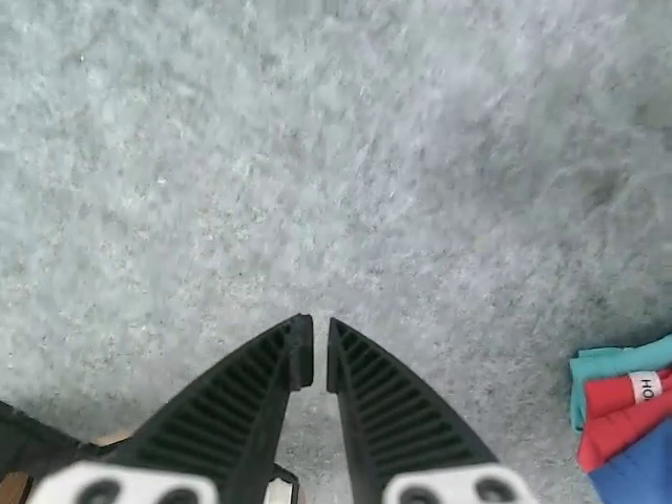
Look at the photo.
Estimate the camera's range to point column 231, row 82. Point column 231, row 82 sits about 17.1cm away.
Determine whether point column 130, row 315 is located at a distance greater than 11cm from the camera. Yes.
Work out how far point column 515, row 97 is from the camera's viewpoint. Its depth is about 17.1cm.
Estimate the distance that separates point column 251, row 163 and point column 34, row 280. About 11.4cm.
